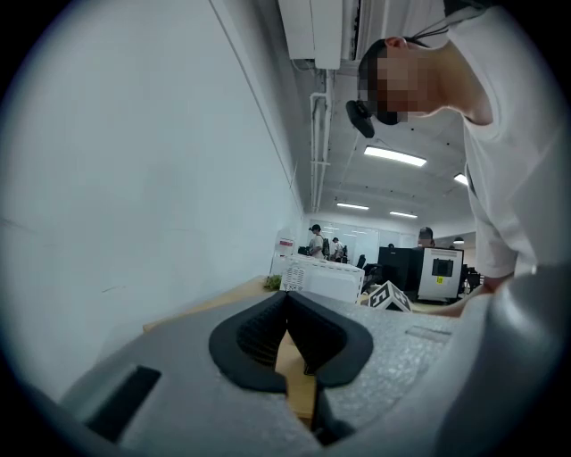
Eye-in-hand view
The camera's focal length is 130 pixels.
How far away from the viewer does the surface at (336, 162) sit, in m? No need to be exact. Answer: 3.6 m.
Is the surface at (280, 195) nearer to the point the photo was taken from than the surface at (276, 125)? Answer: No.
The surface at (235, 200) — depth, in m? No need to be exact. Answer: 0.9 m.
the depth at the surface at (212, 296), in m? No need to be exact. Answer: 0.8 m.
How far are the surface at (280, 195) and the surface at (389, 221) from each other, in m? No need to be exact. Answer: 5.0 m.
What depth would a depth sensor at the camera report for the surface at (389, 221), in m? No need to be exact. Answer: 4.6 m.
How far is the surface at (173, 151) from where the picture was taken, in m? No need to be exact. Answer: 0.4 m.
Give the 3D distance separating the surface at (173, 151) and the surface at (276, 125). Measure in m. No need to be exact. Answer: 1.4 m.
